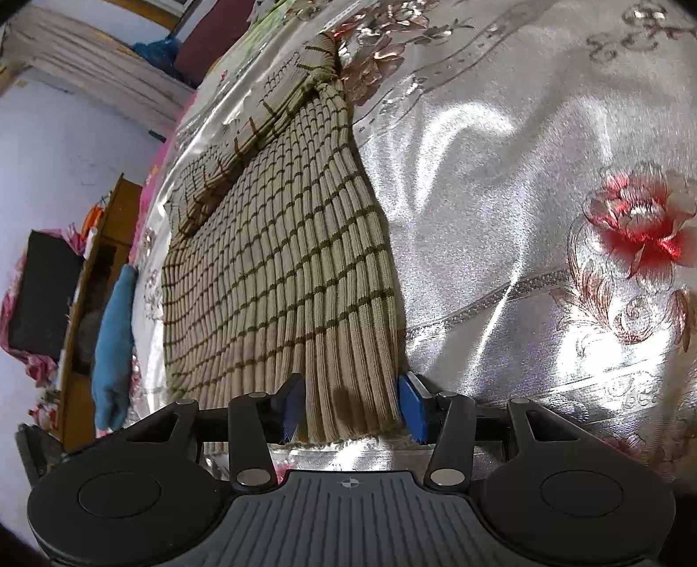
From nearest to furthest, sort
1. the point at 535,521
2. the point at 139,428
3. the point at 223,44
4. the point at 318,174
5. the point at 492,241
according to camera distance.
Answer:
the point at 535,521 < the point at 139,428 < the point at 492,241 < the point at 318,174 < the point at 223,44

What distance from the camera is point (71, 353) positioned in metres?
1.00

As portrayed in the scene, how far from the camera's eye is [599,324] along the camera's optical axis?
99 millimetres

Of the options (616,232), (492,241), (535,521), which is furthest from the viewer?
(492,241)

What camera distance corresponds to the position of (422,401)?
98 mm

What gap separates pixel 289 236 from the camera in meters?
0.25

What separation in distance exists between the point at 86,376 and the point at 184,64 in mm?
2079

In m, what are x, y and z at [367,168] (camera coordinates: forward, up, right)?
(0.218, 0.079, 0.013)

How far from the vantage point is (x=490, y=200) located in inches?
5.77

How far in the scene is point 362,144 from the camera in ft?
0.75

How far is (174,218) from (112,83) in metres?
2.25

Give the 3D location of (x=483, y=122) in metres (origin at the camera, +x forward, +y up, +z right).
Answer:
(0.160, 0.092, 0.076)

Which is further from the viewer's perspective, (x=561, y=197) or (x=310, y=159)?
(x=310, y=159)

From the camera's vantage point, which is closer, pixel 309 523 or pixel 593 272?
pixel 309 523

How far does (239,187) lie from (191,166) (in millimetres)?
244

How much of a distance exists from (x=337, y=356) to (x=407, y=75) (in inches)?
8.58

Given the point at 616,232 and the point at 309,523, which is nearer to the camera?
the point at 309,523

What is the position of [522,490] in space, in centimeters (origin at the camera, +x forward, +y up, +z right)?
(4.6, -3.8, 3.2)

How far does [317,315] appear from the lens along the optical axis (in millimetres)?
197

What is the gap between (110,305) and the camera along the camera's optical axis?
61.3 centimetres

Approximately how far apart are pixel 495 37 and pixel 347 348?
238 millimetres

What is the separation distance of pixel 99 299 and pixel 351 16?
1.47 m

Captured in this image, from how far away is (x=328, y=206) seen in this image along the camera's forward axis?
22.1cm
